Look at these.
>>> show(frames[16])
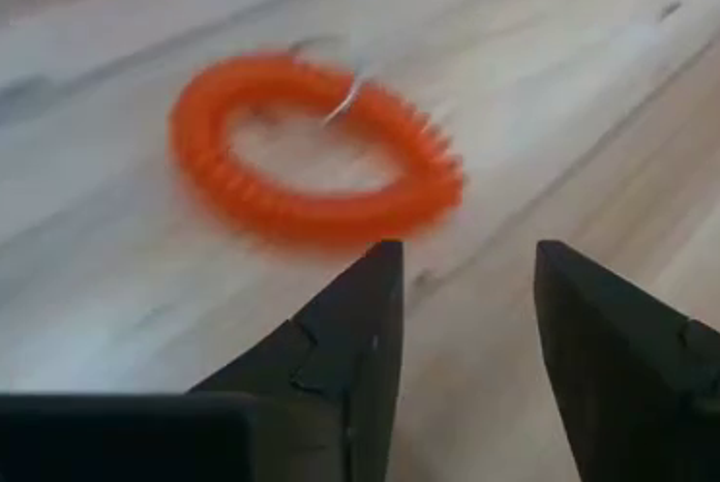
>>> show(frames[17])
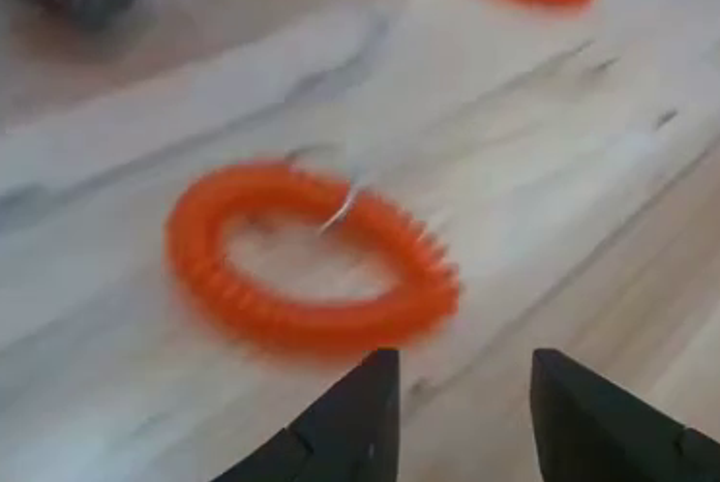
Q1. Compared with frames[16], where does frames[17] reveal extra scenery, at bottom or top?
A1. Top

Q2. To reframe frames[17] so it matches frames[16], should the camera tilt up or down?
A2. Down

